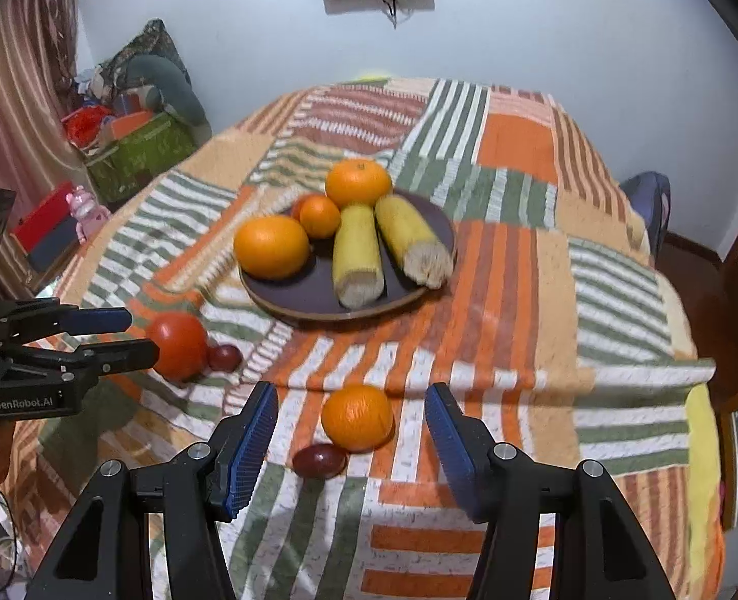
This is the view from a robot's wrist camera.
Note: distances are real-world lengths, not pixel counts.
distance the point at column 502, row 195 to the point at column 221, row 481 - 37.6 cm
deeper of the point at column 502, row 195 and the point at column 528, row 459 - the point at column 502, row 195
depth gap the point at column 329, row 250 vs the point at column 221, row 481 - 22.3 cm
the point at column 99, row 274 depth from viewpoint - 28.5 cm
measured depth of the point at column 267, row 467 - 15.2 cm
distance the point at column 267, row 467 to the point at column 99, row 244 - 36.7 cm
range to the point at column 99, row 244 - 29.4 cm
